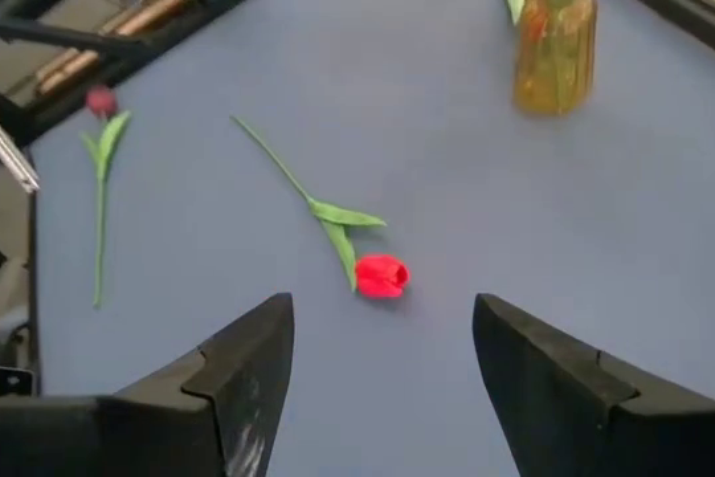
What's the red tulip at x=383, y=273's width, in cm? About 4.3cm.
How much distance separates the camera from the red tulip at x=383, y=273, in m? That's 0.338m.
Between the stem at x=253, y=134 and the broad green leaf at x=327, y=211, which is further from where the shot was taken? I think the stem.
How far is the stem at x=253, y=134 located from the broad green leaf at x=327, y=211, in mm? Straight line: 164mm.
